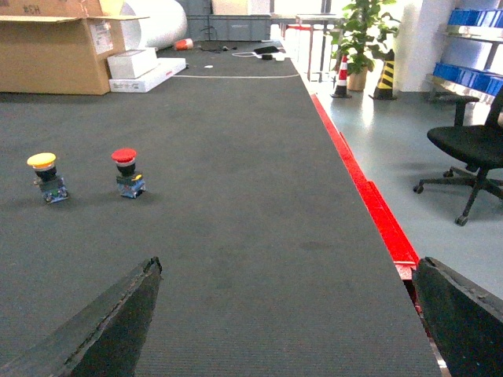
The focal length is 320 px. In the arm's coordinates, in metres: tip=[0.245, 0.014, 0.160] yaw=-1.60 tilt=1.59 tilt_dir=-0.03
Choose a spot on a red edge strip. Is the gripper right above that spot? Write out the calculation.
Red edge strip: pixel (405, 259)
Where the gripper would land: below the image
Gap right in the image ~ 0.186 m
Gap up in the image ~ 0.253 m
Image right, in the arm's axes = (cos(yaw), sin(yaw)) = (cos(-1.60), sin(-1.60)) = (-0.029, -1.000)
Image up, in the arm's axes = (-sin(yaw), cos(yaw)) = (1.000, -0.029)
Move = gap right * image right + gap up * image up = 0.186 * (-0.029, -1.000) + 0.253 * (1.000, -0.029) = (0.248, -0.193) m
New position = tip + move = (0.245, 0.014) + (0.248, -0.193) = (0.493, -0.179) m
Length of the move = sqrt(0.248**2 + (-0.193)**2) = 0.314 m
Lined up (within 0.02 m)? 0.314 >= 0.02, so no
